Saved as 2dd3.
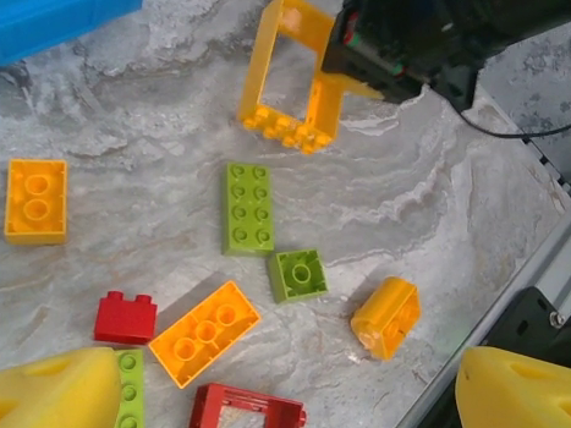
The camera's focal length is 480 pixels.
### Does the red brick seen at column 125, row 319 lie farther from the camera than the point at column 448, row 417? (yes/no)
No.

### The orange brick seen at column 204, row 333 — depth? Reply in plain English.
It's 11.5 inches away.

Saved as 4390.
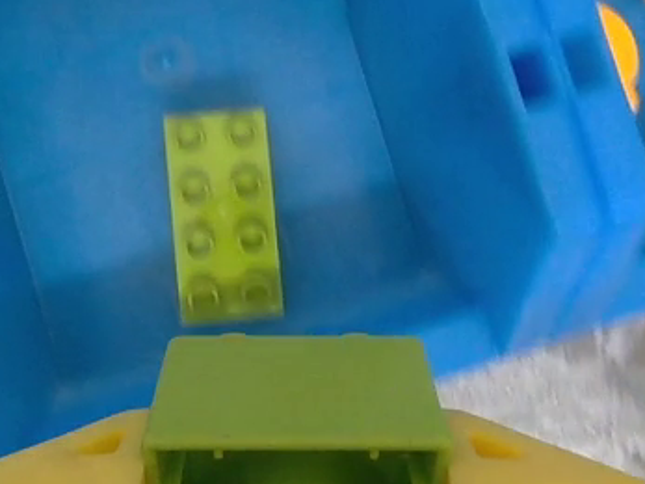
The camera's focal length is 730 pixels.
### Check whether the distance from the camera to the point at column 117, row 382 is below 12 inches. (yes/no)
Yes.

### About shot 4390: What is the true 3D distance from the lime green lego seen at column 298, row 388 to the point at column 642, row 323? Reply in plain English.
Roughly 8.3 inches.

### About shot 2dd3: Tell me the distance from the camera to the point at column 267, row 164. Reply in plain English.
I'd estimate 14.7 inches.

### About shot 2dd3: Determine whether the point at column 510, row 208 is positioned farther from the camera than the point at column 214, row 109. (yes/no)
Yes.

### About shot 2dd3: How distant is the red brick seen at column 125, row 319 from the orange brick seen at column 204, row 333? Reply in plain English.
About 1.9 inches apart.

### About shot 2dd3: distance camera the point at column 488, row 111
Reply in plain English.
Depth: 19.7 inches.

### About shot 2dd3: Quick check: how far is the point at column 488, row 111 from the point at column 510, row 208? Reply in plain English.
approx 4.4 inches

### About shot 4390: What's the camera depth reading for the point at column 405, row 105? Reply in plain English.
Somewhere near 8.2 inches.

